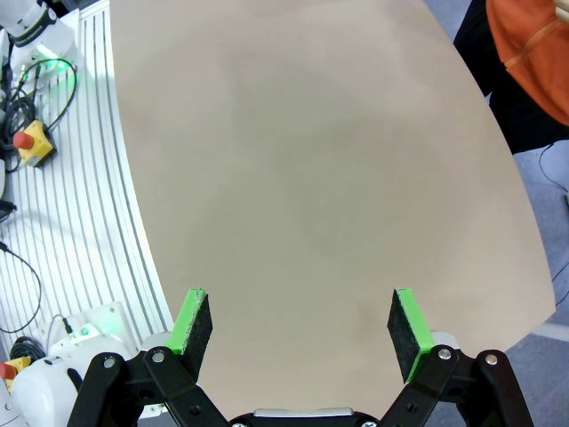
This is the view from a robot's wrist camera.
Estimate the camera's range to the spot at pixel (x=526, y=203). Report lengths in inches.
~17 inches
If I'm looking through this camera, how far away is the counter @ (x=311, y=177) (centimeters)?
~44 centimeters
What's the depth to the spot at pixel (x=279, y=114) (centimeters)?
~46 centimeters
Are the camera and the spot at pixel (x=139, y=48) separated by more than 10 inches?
yes
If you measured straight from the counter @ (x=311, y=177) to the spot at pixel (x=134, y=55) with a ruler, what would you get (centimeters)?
~38 centimeters
